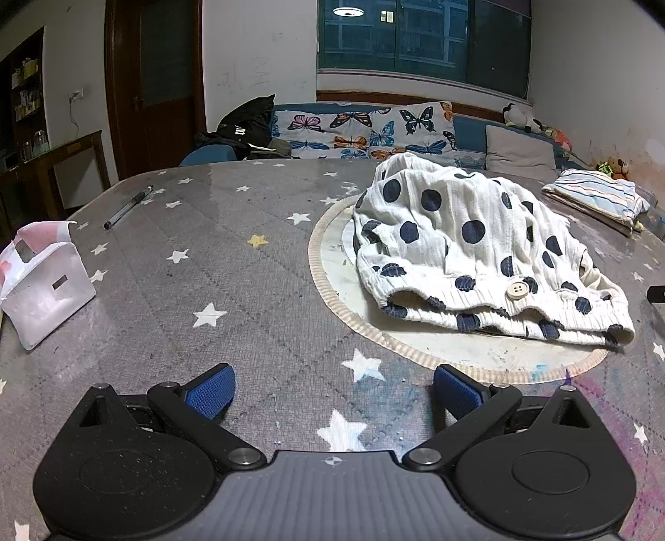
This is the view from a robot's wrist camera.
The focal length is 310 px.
Question: what is distance between point (320, 359) and point (369, 291)
I need it in inches.
Answer: approx. 2.5 inches

Question: Determine the distance from point (496, 229) to point (376, 61). I need it in inches.
Answer: approx. 106.8 inches

Question: Need depth of point (496, 229) from the camera. I need it in inches.
Answer: approx. 9.0 inches

Question: Tell me the distance from the viewpoint to point (361, 370). I need it in inches.
Answer: approx. 6.2 inches

Question: Depth reading at point (70, 280)? I need it in inches.
Answer: approx. 6.6 inches

Question: Need depth of point (580, 239) from the camera. I need it in inches.
Answer: approx. 12.4 inches

